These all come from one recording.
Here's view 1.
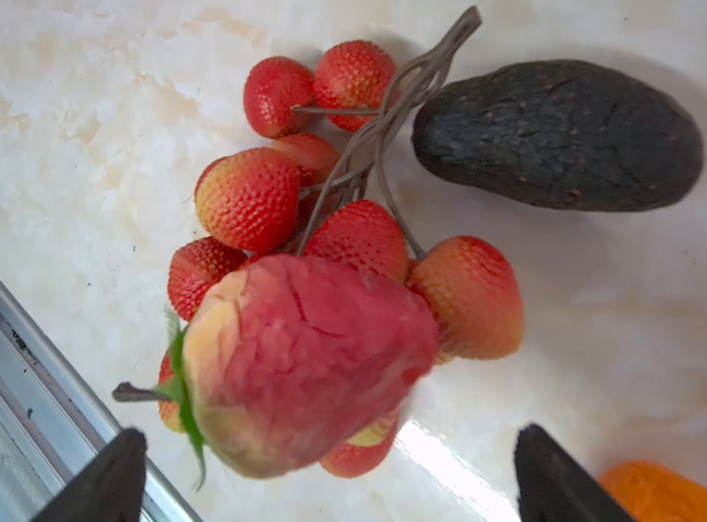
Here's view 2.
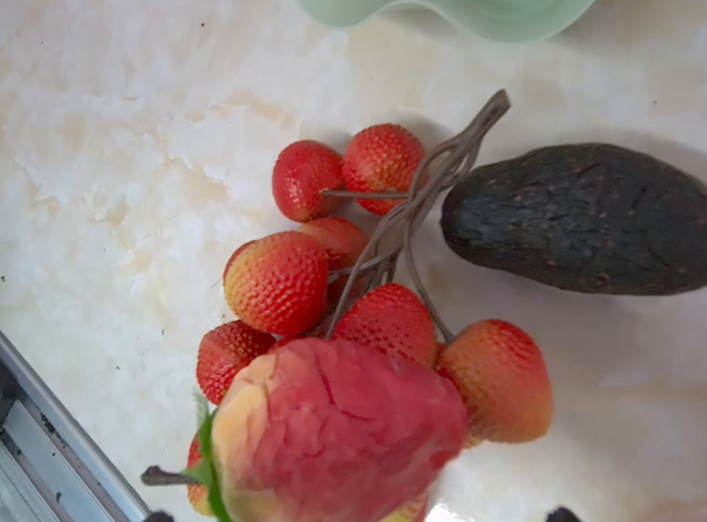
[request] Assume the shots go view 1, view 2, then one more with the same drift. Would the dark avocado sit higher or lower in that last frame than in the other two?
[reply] lower
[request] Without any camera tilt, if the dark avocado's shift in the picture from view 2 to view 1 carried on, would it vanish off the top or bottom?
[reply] top
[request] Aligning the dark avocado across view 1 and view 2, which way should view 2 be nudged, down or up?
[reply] up
